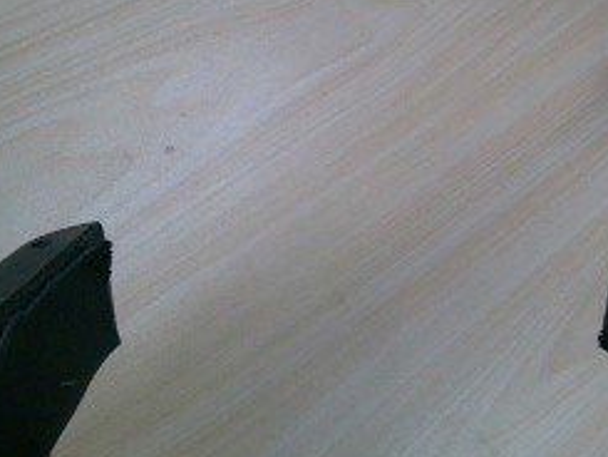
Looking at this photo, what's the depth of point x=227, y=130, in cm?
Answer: 20.4
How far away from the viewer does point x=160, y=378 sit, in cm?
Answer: 18.5
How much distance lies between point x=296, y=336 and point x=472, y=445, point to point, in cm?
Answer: 8.4
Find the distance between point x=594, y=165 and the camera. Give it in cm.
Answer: 25.1
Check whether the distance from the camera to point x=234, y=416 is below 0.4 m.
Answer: yes
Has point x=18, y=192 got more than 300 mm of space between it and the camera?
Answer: no
